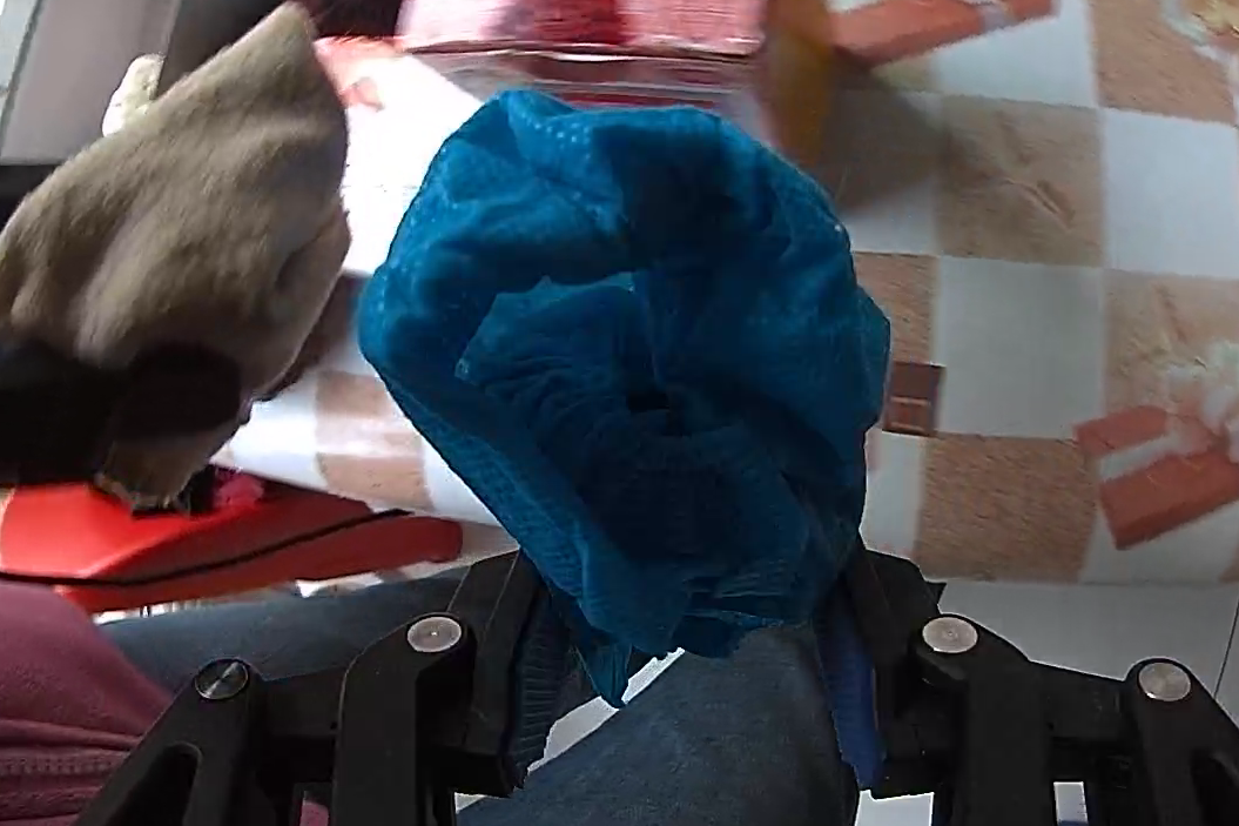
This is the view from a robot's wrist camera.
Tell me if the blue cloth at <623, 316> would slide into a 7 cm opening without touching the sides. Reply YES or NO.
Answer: YES
